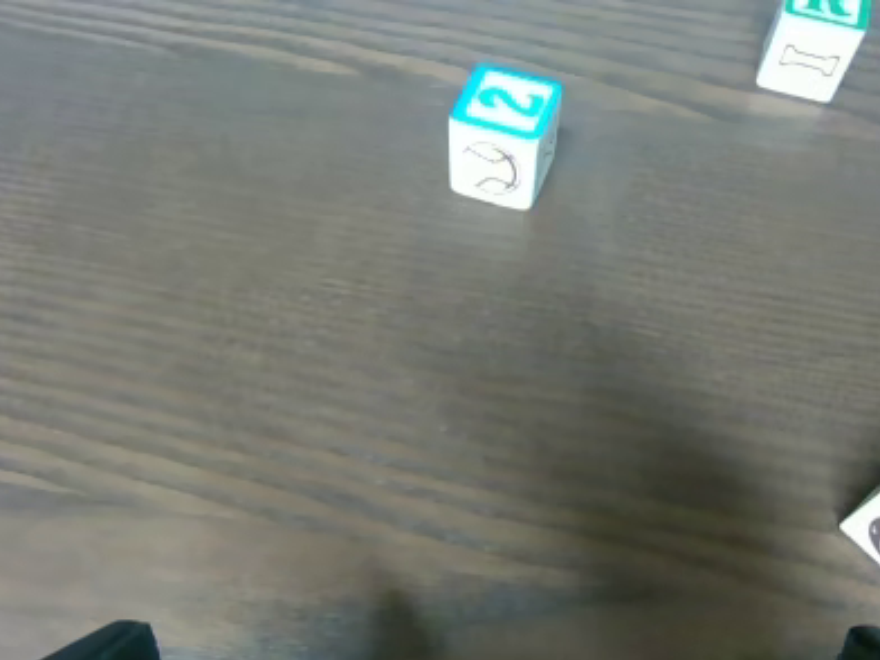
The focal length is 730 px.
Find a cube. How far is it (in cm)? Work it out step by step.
Pixel: (508, 108)
Endpoints: (487, 200), (517, 73)
Size in the image = √((517 - 487)² + (200 - 73)²) = 130 px
Physical size ≈ 4.0 cm
Distance = focal length · physical size / size in the image = 730 · 4.0 / 130 = 22.5 cm
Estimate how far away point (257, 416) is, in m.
0.206
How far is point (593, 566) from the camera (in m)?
0.187
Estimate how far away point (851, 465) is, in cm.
20.3
